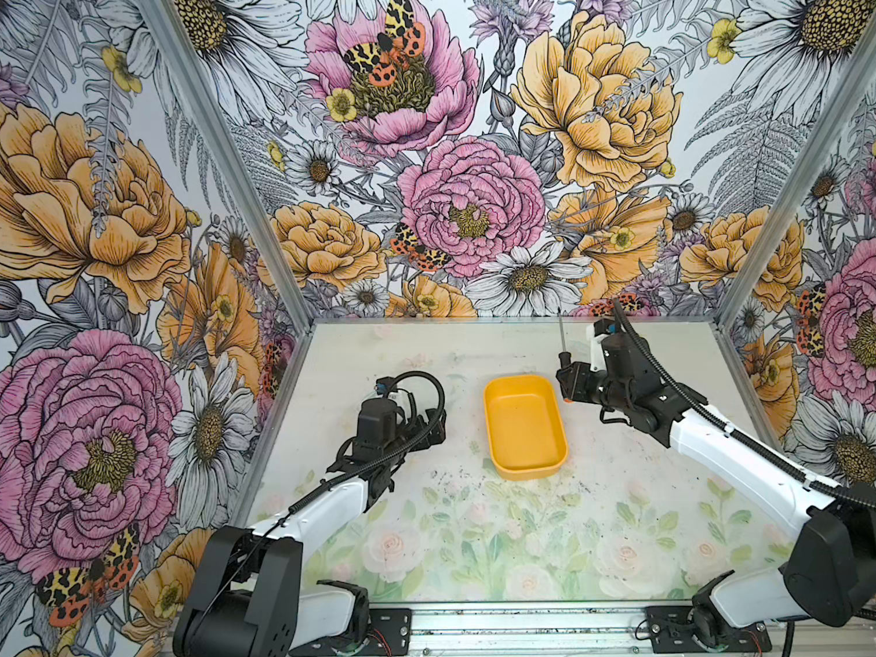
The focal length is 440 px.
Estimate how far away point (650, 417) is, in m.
0.596
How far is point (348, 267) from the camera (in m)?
1.144
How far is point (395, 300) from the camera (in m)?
1.230
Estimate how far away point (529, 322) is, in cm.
128.6
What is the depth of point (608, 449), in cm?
98.7
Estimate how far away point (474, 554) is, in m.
0.841
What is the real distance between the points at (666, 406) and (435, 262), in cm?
73.5
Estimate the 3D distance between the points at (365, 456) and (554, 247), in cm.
68.8
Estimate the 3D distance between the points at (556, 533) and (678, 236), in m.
0.756
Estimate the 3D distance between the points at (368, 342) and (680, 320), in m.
0.890
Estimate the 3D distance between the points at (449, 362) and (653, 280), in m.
0.590
